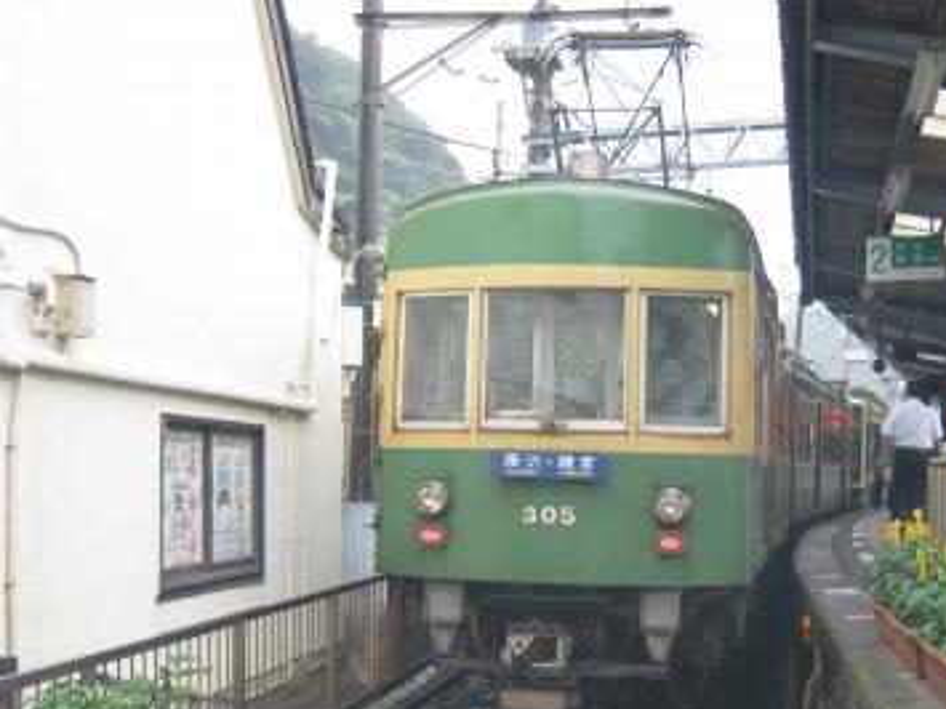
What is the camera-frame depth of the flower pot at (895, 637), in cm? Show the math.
Edge pixels: (873, 606), (922, 666)
Real span across the line of sight ≈ 31.4 cm
Apparent span = √((922 − 873)² + (666 − 606)²) = 77 px
Focal length ≈ 1350 px
Depth = focal length × real span / apparent span = 1350 × 31.4 / 77 = 550.5 cm
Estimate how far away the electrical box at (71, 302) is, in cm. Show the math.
Edge pixels: (74, 272), (74, 339)
Real span across the line of sight ≈ 31.3 cm
Apparent span = 339 − 272 = 67 px
Depth = focal length × real span / apparent span = 1350 × 31.3 / 67 = 630.7 cm
